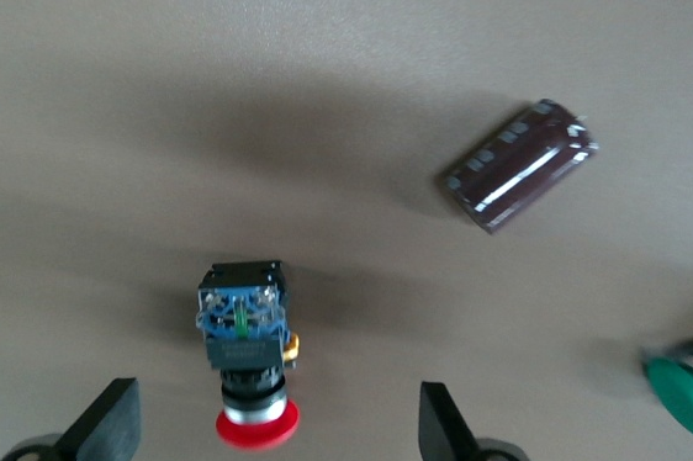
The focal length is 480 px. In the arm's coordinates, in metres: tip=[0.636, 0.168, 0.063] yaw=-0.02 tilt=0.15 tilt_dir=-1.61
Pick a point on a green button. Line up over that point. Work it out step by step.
Green button: at (676, 390)
Going straight down, the gripper lands at: (289, 328)
Error right in the picture ≈ 0.179 m
Error up in the picture ≈ -0.035 m
Picture right, in the arm's axes = (cos(yaw), sin(yaw)) = (cos(-0.02), sin(-0.02)) = (1.000, -0.020)
Picture up, in the arm's axes = (-sin(yaw), cos(yaw)) = (0.020, 1.000)
Move = error right × picture right + error up × picture up = 0.179 × (1.000, -0.020) + (-0.035) × (0.020, 1.000) = (0.178, -0.039) m
New position = tip + move = (0.636, 0.168) + (0.178, -0.039) = (0.814, 0.129) m
Distance to move = √(0.178² + (-0.039)²) = 0.182 m
Lined up to begin with (within 0.02 m)? 0.182 ≥ 0.02, so no
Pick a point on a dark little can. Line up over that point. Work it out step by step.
Dark little can: at (518, 164)
Going straight down, the gripper lands at: (289, 328)
Error right in the picture ≈ 0.090 m
Error up in the picture ≈ 0.072 m
Picture right, in the arm's axes = (cos(yaw), sin(yaw)) = (cos(-0.02), sin(-0.02)) = (1.000, -0.020)
Picture up, in the arm's axes = (-sin(yaw), cos(yaw)) = (0.020, 1.000)
Move = error right × picture right + error up × picture up = 0.090 × (1.000, -0.020) + 0.072 × (0.020, 1.000) = (0.091, 0.070) m
New position = tip + move = (0.636, 0.168) + (0.091, 0.070) = (0.727, 0.238) m
Distance to move = √(0.091² + 0.070²) = 0.115 m
Lined up to begin with (within 0.02 m)? 0.115 ≥ 0.02, so no
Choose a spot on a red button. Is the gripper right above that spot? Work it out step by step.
Red button: at (244, 355)
Going straight down, the gripper lands at: (289, 328)
Error right in the picture ≈ -0.019 m
Error up in the picture ≈ -0.008 m
Picture right, in the arm's axes = (cos(yaw), sin(yaw)) = (cos(-0.02), sin(-0.02)) = (1.000, -0.020)
Picture up, in the arm's axes = (-sin(yaw), cos(yaw)) = (0.020, 1.000)
Move = error right × picture right + error up × picture up = -0.019 × (1.000, -0.020) + (-0.008) × (0.020, 1.000) = (-0.019, -0.008) m
New position = tip + move = (0.636, 0.168) + (-0.019, -0.008) = (0.617, 0.160) m
Distance to move = √((-0.019)² + (-0.008)²) = 0.021 m
Lined up (within 0.02 m)? 0.021 ≥ 0.02, so no
